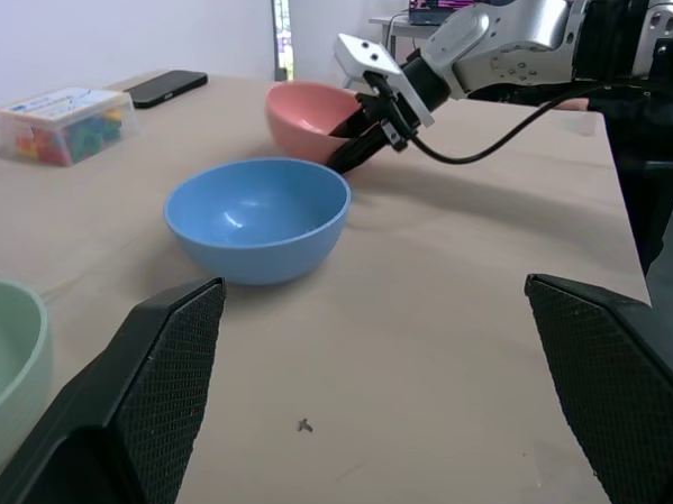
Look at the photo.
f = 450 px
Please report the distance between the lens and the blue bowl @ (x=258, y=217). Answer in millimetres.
367 mm
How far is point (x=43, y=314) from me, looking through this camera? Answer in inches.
8.3 in
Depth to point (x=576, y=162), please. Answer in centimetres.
47.8 cm
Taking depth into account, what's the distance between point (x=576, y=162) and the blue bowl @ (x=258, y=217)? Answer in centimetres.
34.9 cm
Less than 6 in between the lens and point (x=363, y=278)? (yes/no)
No
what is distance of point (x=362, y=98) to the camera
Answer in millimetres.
376 mm
